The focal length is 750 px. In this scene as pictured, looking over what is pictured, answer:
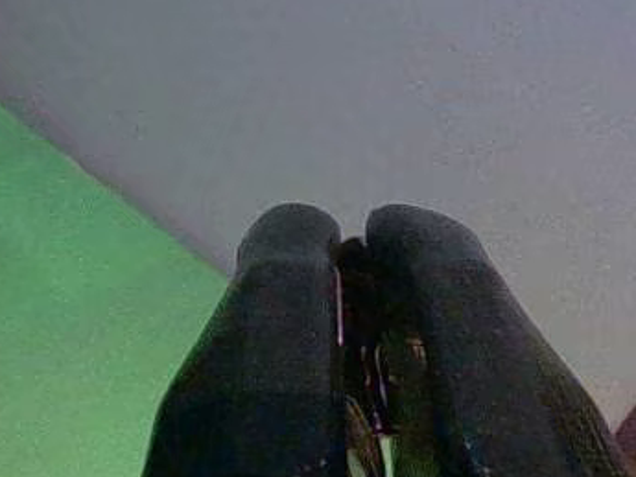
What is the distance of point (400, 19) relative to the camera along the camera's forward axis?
0.289 meters

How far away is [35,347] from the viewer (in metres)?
0.357

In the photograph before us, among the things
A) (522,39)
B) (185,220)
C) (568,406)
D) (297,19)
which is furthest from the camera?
(185,220)

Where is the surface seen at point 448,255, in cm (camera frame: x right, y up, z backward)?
(1.4, -0.2, -8.0)

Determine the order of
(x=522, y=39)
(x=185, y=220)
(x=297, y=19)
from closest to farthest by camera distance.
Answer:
(x=522, y=39) → (x=297, y=19) → (x=185, y=220)

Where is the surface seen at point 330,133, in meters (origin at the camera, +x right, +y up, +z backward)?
(0.006, 0.047, -0.333)

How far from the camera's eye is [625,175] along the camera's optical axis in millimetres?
261

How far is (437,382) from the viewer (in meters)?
0.064

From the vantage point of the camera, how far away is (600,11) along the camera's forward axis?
24.4cm

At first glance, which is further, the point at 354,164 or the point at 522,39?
the point at 354,164

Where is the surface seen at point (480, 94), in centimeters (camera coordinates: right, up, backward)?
(6.1, 5.4, -28.1)

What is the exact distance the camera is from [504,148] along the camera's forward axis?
28.4 centimetres

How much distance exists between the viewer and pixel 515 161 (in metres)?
0.284

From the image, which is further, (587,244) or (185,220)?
(185,220)

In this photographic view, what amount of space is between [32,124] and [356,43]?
273 mm

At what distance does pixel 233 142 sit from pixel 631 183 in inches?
7.53

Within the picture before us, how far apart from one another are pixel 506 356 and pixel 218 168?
333 mm

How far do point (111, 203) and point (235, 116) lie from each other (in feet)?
0.408

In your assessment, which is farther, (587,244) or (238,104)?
(238,104)

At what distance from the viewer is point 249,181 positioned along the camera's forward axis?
14.88 inches

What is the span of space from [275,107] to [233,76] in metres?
0.029

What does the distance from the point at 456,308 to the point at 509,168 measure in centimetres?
22.6

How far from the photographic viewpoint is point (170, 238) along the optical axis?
438mm
